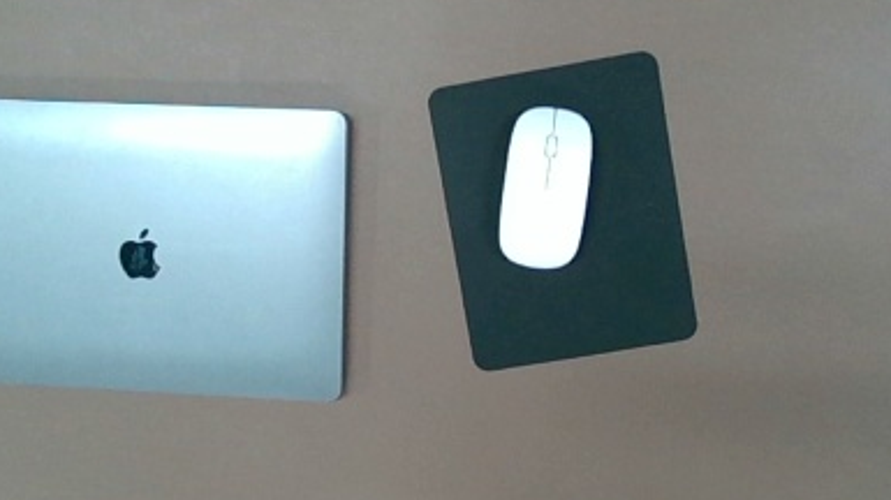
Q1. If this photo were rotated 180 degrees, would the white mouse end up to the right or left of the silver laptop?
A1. Left

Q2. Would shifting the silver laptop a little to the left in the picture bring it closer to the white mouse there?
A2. No

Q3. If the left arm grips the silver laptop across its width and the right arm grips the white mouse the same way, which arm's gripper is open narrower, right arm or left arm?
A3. Right arm

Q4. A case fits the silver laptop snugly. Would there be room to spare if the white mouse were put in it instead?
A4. Yes

